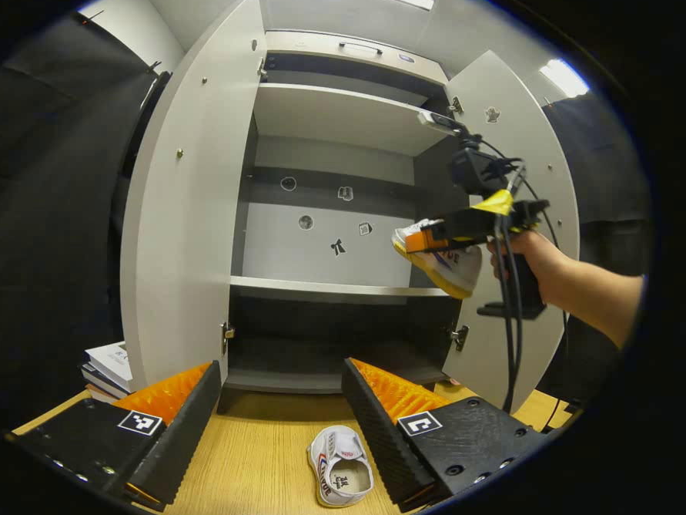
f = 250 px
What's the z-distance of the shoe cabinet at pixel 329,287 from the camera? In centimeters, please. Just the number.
36.1
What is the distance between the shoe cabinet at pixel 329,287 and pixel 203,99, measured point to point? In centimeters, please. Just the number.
31.9
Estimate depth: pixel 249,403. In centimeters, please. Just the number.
39.2
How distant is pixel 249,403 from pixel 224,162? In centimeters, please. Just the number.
49.8
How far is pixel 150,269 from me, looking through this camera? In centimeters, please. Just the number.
12.7
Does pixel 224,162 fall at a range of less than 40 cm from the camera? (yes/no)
Yes.
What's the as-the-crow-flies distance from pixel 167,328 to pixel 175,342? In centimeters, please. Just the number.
2.2
